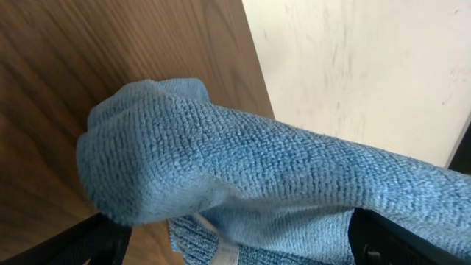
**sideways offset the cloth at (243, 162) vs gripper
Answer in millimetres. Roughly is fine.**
3 mm right

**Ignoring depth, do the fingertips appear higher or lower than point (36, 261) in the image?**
higher

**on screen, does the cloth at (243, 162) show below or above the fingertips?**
above

